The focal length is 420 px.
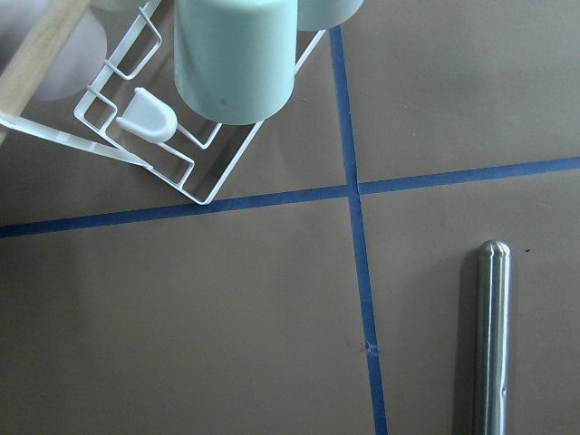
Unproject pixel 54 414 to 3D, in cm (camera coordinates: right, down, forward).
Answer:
(-20.2, 16.7, 36.0)

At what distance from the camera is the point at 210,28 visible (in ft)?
0.673

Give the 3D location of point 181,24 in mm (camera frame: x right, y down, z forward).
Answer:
(-56, -100, 216)

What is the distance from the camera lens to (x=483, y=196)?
1.133 feet

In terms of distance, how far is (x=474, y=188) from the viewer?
0.345 meters

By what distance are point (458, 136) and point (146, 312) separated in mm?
297

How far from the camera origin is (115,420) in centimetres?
35.9

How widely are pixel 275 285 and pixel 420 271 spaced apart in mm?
121

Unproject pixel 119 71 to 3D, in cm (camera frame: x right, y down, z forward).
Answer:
(-13.4, -11.7, 33.0)

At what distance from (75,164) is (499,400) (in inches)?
15.63

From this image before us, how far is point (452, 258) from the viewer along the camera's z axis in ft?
1.140

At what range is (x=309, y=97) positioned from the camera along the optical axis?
34.7cm

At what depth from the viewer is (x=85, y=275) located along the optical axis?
0.356 metres

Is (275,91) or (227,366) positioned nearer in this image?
(275,91)

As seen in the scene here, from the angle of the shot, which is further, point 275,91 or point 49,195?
point 49,195

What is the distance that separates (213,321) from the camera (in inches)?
13.95

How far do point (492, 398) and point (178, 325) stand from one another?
0.262 meters

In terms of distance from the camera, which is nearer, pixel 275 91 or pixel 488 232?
pixel 275 91

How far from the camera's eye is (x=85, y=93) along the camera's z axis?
0.345m

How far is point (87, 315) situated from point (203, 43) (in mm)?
257

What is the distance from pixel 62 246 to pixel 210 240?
0.126 metres
